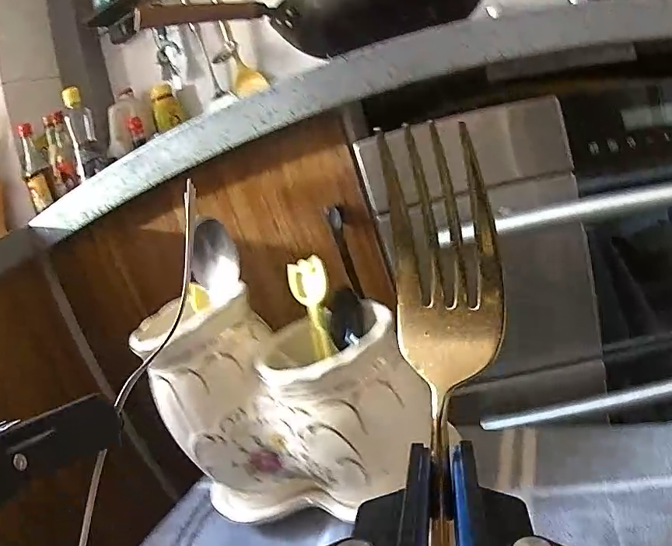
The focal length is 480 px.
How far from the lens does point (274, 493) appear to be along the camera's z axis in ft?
0.943

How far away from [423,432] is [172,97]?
1.051 metres

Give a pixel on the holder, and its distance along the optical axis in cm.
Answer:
[287,422], 24.7 cm

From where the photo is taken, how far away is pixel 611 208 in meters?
0.376

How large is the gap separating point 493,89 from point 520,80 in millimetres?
35

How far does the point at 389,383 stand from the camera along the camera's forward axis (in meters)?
0.241

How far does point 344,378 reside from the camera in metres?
0.232

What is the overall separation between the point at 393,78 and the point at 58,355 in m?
0.570

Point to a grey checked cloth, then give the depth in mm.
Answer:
(637,511), 193 mm

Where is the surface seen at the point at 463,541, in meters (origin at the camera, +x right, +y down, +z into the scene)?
(0.022, 0.049, 0.075)

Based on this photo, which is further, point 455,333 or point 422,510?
point 455,333

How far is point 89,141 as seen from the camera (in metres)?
0.843

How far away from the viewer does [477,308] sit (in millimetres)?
143

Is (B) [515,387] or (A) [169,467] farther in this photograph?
(A) [169,467]

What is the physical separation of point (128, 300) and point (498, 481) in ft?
1.701

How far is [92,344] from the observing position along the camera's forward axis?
2.135 feet

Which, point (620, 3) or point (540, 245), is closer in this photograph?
point (620, 3)

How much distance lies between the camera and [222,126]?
1.517 ft

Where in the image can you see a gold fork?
(451, 268)

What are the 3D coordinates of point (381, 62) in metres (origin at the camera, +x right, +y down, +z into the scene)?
(0.033, -0.192, 0.405)
